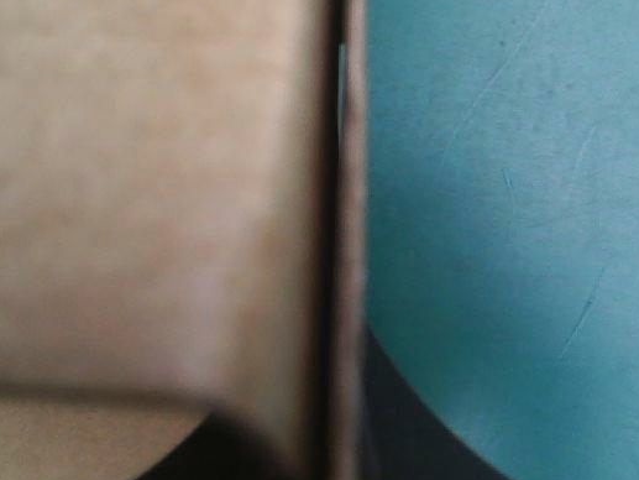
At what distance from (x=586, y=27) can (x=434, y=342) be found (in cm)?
13.6

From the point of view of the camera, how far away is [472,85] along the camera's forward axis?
0.806 ft

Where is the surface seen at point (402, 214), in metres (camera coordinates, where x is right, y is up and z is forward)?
(0.034, 0.011, 0.252)

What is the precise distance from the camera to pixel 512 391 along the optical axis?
0.24 meters

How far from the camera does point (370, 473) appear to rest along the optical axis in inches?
2.82

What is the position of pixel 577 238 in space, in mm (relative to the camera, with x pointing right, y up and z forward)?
(97, 1, 231)

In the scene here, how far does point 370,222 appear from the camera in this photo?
0.840ft

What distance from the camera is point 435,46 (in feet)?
0.82

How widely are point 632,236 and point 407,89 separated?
103 mm

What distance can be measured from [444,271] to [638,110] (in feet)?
0.31

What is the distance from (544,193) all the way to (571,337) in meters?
0.05

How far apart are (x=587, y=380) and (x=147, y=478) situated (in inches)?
7.86

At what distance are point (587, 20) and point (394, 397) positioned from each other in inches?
7.95

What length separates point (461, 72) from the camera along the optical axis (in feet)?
0.81

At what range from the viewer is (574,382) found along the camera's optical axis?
9.06 inches

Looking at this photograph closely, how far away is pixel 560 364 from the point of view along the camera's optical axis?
232mm

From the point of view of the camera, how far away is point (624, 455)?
0.738 ft

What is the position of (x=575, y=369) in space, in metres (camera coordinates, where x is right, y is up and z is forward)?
(0.094, -0.047, 0.230)
